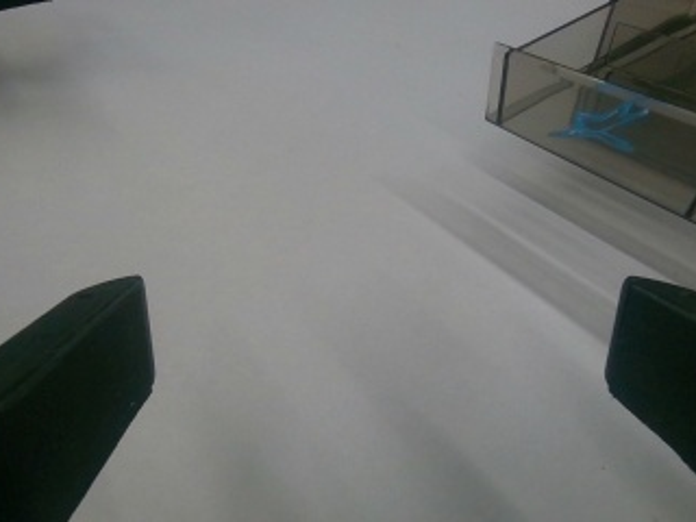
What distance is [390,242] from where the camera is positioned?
0.189 m

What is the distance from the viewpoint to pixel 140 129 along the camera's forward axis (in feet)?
0.876

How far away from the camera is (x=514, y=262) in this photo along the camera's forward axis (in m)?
0.179

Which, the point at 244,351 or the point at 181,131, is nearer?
the point at 244,351

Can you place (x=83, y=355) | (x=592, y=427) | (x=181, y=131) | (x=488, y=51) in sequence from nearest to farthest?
(x=83, y=355) < (x=592, y=427) < (x=181, y=131) < (x=488, y=51)

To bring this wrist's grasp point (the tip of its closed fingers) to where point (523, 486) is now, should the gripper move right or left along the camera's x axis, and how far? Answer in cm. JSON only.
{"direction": "right", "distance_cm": 4.1}

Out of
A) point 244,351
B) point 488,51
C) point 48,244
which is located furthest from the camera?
point 488,51

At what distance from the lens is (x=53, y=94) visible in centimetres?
30.9

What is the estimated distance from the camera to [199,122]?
10.60 inches

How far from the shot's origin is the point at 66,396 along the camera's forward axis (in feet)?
0.202

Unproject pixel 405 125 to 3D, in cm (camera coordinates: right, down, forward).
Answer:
(3.0, -7.3, 25.4)

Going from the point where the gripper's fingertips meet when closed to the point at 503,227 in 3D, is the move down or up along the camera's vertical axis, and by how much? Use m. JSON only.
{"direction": "up", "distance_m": 0.020}

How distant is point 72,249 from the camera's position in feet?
0.639

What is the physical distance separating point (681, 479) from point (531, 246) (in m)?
0.088

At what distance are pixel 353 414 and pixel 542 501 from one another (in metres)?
0.053

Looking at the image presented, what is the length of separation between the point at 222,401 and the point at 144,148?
0.546 feet

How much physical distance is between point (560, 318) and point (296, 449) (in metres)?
0.095

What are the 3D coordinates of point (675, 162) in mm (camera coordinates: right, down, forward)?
(93, -28, 138)

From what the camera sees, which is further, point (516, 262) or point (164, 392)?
point (516, 262)

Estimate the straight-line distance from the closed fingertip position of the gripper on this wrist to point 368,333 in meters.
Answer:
0.049

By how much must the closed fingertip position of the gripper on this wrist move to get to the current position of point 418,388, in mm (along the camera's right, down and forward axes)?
(17, 32, 31)

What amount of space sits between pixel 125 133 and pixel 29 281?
0.377ft

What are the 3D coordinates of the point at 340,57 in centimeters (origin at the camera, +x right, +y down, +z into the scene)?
(-0.6, -14.0, 32.5)

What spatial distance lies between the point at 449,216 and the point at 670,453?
10.9 cm

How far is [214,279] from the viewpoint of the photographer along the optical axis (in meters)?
0.179

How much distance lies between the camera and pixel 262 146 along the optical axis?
246 mm

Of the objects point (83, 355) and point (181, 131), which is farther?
point (181, 131)
